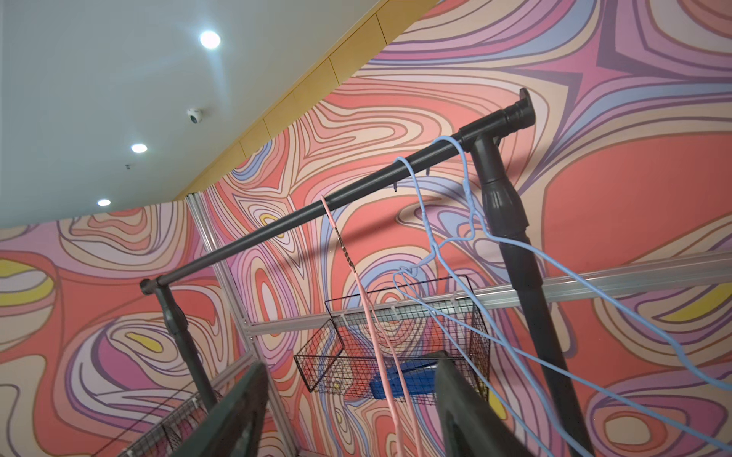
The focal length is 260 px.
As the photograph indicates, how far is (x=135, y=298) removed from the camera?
0.718 metres

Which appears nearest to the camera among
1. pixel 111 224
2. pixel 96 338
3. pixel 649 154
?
pixel 649 154

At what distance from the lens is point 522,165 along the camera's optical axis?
0.440m

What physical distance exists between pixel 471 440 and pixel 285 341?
2.953ft

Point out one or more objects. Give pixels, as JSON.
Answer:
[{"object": "pink wire hanger", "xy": [381, 361]}]

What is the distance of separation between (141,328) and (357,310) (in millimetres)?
603

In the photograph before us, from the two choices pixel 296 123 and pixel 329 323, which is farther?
pixel 329 323

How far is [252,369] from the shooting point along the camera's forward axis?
86 millimetres

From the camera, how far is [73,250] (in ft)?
2.115

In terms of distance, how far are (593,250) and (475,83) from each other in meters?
0.320

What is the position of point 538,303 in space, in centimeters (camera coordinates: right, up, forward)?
(18.3, -6.9, 25.3)

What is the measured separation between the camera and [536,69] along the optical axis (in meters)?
0.395

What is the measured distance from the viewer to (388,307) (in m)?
0.584

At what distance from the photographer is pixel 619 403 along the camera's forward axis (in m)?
0.440

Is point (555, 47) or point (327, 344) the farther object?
point (327, 344)

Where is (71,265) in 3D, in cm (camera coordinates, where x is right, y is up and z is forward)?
(-70.0, -8.6, 63.5)

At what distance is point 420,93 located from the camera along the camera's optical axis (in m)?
0.489

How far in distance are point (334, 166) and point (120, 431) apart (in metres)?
0.800
